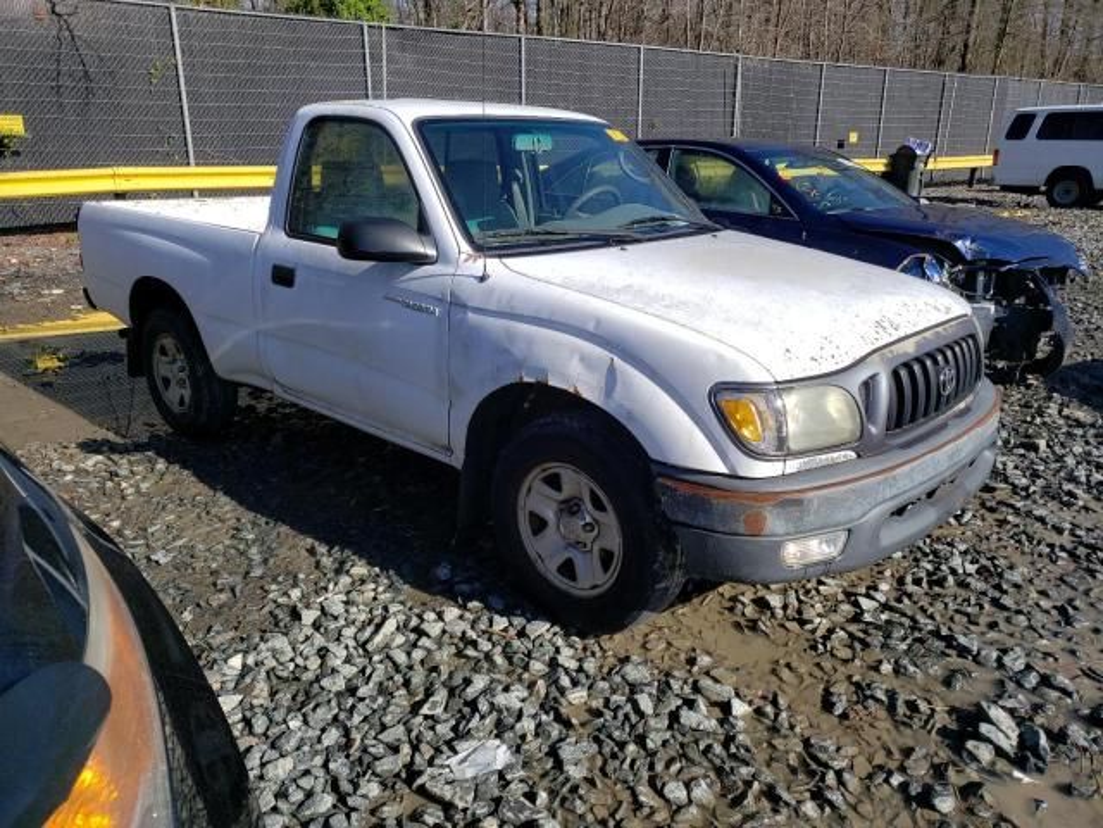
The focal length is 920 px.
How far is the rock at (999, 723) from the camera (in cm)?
290.4
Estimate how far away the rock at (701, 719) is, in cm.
290.2
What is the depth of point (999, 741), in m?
2.824
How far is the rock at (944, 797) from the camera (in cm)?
259.6
